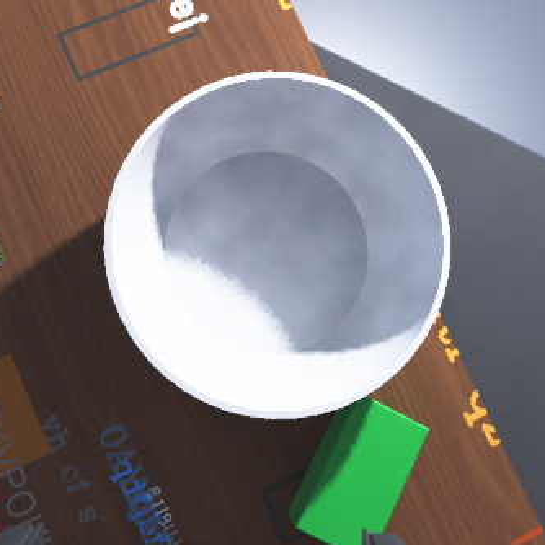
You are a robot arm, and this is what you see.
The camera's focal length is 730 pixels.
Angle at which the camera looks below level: 83°
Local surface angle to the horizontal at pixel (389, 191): 68°
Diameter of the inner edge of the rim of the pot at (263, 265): 0.141 meters
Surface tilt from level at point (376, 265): 61°
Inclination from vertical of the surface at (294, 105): 17°
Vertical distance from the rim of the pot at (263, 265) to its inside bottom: 0.057 meters
